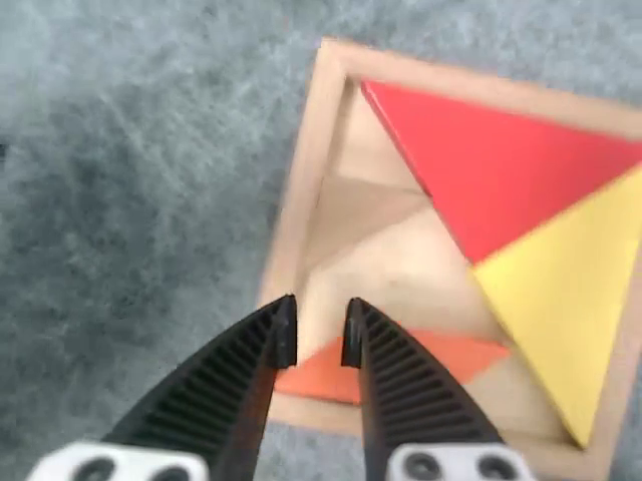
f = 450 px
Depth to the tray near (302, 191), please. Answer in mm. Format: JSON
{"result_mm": 144}

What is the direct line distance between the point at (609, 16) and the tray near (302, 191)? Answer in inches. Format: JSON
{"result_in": 4.5}

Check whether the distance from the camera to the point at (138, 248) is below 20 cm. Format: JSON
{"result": true}

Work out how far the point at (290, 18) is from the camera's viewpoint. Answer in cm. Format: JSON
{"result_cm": 14.6}

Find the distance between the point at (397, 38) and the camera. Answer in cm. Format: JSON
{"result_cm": 14.6}

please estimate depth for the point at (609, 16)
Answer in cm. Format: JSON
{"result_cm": 14.8}

